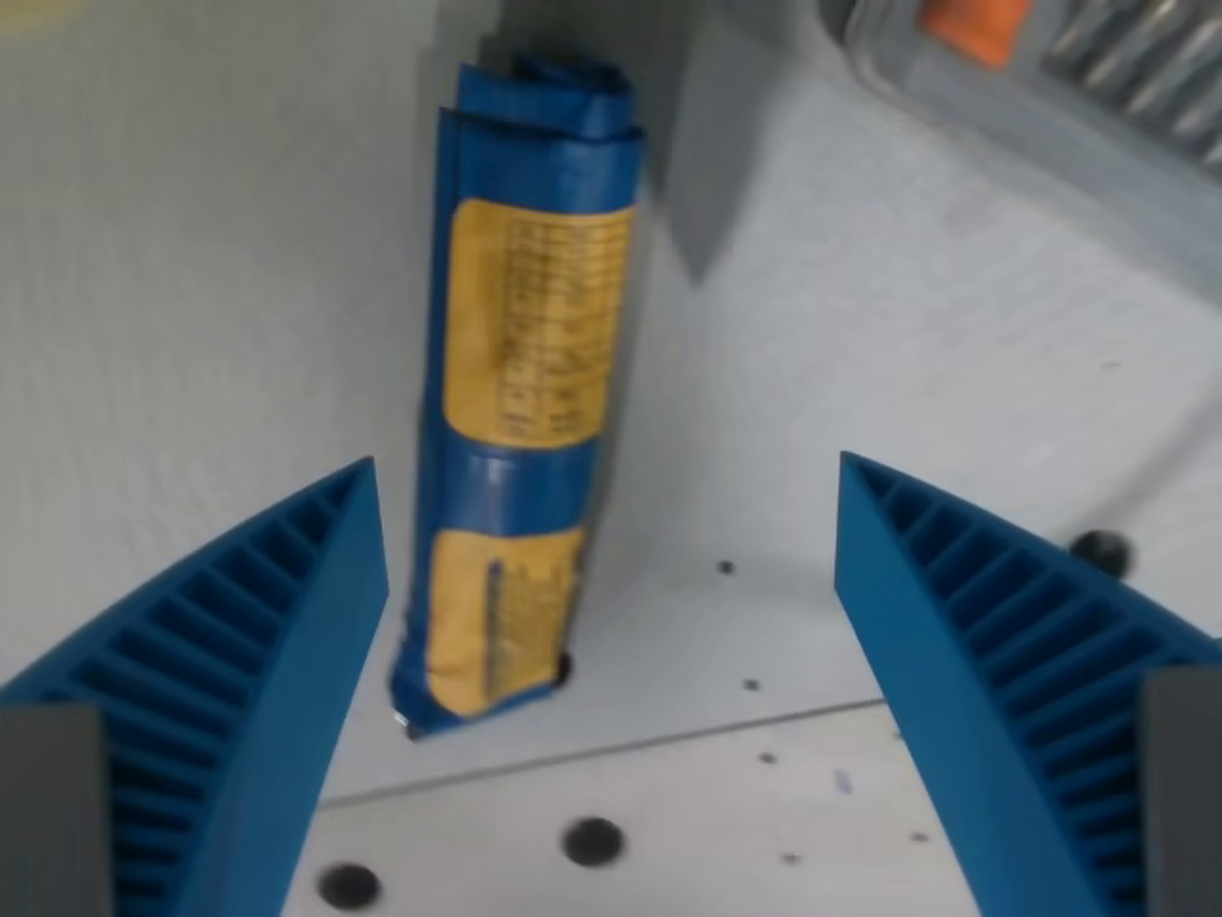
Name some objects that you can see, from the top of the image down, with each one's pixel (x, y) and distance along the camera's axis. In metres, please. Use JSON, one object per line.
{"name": "gray plastic case", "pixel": [1062, 96], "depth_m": 0.223}
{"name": "blue rolled plastic packet", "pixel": [539, 167], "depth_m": 0.211}

